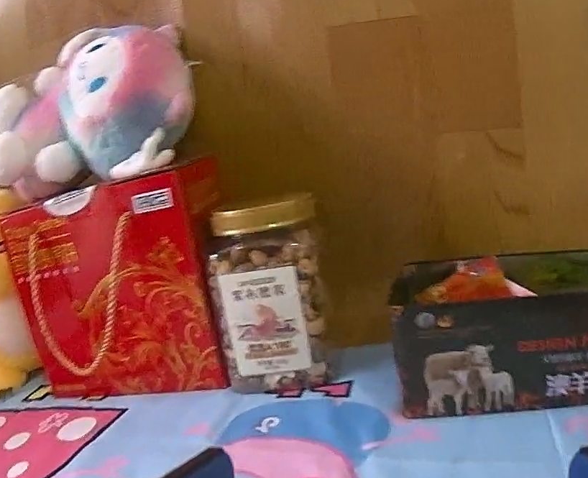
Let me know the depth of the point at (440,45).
470 mm

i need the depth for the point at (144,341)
462 mm

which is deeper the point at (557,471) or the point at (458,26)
the point at (458,26)

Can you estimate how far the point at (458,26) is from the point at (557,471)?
393 mm

